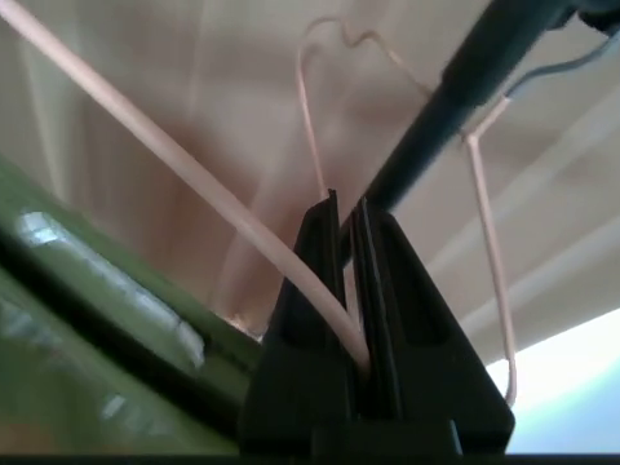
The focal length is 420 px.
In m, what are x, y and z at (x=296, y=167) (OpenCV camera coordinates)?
(-0.017, -0.089, 0.574)

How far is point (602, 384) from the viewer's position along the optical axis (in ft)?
2.724

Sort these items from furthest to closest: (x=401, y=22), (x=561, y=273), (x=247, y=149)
(x=561, y=273) > (x=247, y=149) > (x=401, y=22)

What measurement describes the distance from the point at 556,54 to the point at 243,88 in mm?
339

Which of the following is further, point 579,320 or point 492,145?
point 579,320

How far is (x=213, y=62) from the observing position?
1.450 feet

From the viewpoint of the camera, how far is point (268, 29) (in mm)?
406

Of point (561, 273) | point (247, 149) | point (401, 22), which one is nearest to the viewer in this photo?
point (401, 22)

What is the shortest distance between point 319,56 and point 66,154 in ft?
1.226

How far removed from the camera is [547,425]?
3.027ft

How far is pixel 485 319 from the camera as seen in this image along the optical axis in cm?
100.9

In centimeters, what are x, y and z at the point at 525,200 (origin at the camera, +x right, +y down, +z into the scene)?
(34.7, -5.1, 66.4)

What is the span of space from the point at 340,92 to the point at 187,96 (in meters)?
0.174

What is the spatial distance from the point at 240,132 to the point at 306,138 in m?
0.083

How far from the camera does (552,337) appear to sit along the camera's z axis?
93.1 cm

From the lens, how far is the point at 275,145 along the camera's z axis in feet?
1.773

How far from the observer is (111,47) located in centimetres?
43.3

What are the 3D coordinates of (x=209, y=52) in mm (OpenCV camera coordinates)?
(-102, -185, 432)

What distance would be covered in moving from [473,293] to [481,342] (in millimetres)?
180

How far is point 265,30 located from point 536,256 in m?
0.681

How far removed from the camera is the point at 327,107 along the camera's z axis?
484mm

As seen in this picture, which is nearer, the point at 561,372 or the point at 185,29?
the point at 185,29

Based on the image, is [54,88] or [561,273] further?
[561,273]
